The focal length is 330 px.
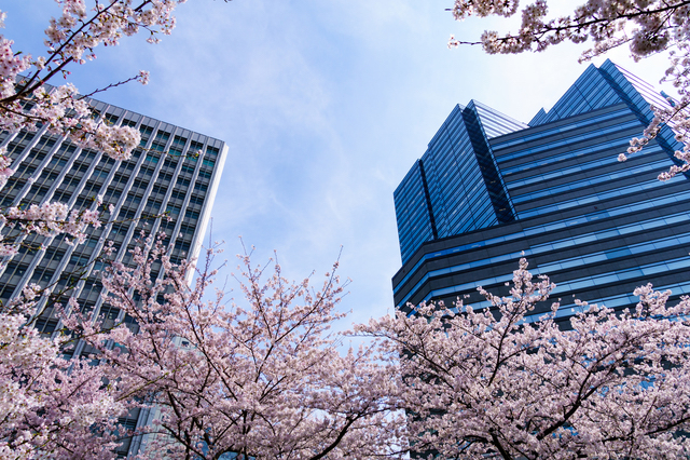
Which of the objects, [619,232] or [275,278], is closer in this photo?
[275,278]

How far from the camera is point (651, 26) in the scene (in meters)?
4.69

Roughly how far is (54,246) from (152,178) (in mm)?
16909

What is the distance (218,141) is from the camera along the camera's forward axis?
64812 mm

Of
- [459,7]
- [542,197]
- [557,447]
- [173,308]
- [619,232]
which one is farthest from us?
[542,197]

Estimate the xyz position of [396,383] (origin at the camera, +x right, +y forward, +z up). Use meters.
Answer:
(1.60, 10.32, -4.79)

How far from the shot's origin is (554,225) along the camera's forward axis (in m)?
51.8

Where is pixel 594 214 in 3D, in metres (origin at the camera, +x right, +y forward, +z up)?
(38.47, 50.97, 2.41)

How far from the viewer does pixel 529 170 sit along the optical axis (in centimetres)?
6309

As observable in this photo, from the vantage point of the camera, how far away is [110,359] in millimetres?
10469

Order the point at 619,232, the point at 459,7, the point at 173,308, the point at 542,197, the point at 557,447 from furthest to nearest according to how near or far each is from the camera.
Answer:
1. the point at 542,197
2. the point at 619,232
3. the point at 173,308
4. the point at 557,447
5. the point at 459,7

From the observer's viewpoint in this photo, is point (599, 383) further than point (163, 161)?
No

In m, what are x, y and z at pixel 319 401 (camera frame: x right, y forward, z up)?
(-0.73, 9.59, -4.95)

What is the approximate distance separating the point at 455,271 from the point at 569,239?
17.3 metres

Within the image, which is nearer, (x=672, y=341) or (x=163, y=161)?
(x=672, y=341)

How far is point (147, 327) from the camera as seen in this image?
416 inches

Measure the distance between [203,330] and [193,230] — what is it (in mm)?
46821

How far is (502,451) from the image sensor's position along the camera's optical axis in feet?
29.5

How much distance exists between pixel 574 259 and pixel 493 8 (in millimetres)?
52212

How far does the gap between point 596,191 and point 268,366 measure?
203ft

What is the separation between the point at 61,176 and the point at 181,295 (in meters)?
55.6

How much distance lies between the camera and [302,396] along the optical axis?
10.1 metres

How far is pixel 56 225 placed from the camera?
4.72 metres
